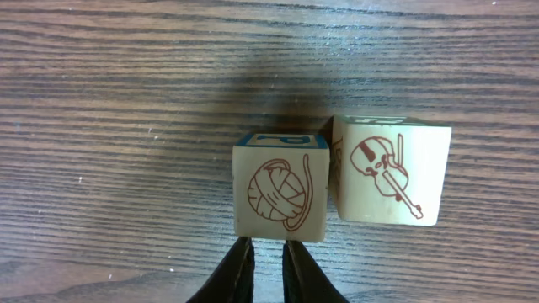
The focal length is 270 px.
Across and up/down, how far is the pale cream wooden cube seen at <280, 161> from where the TCP is pointing?
=> 0.004 m right; 0.035 m up.
